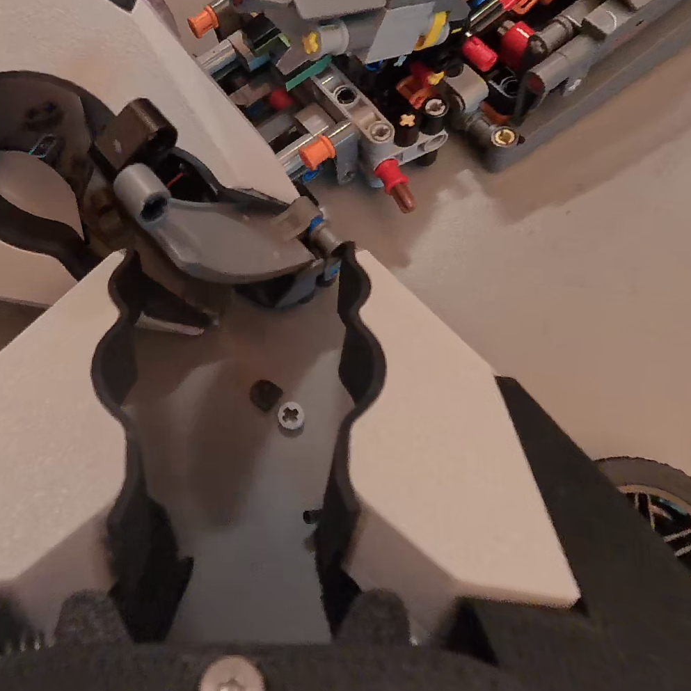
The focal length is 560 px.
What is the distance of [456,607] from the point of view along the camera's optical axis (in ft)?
0.225

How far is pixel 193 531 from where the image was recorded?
15.6 cm

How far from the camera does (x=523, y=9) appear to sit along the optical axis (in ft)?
0.540

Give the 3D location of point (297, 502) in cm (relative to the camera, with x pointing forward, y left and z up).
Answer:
(15.9, 1.6, -4.3)

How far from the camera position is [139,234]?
0.127 metres

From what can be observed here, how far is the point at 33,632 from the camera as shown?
0.202 ft

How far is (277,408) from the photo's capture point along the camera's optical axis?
16.5cm

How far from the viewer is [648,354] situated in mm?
170

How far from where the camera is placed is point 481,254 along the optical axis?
0.177 metres

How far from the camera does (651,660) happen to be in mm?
66

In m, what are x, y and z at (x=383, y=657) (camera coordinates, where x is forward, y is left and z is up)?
(0.056, -0.002, -0.028)

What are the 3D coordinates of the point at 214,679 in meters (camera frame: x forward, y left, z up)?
(0.052, 0.013, -0.030)
